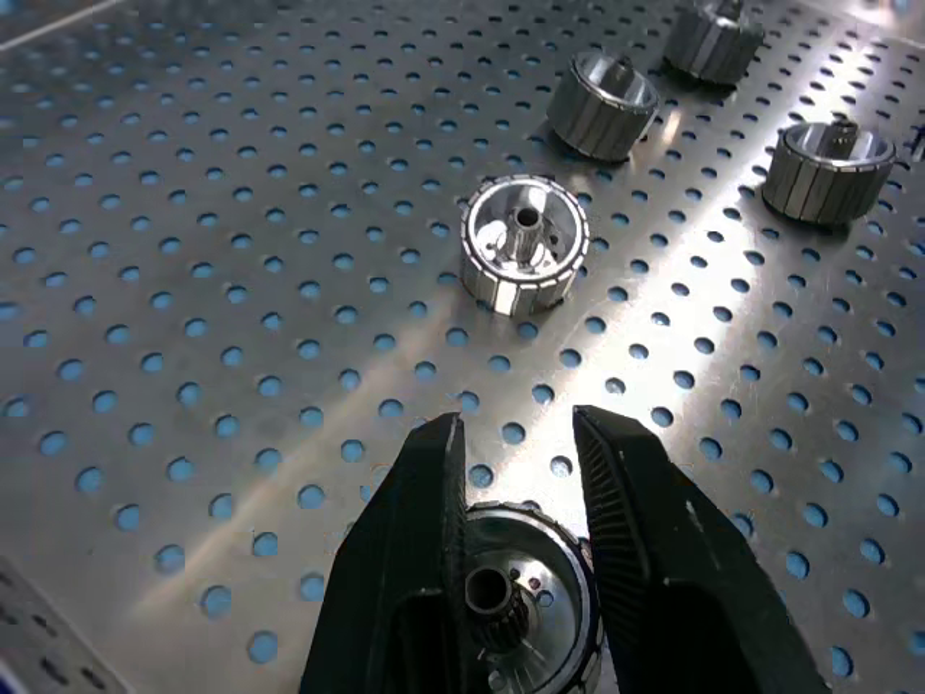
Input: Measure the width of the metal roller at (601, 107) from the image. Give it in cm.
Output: Around 3.7 cm across.
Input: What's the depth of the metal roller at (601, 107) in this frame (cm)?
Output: About 20.8 cm.
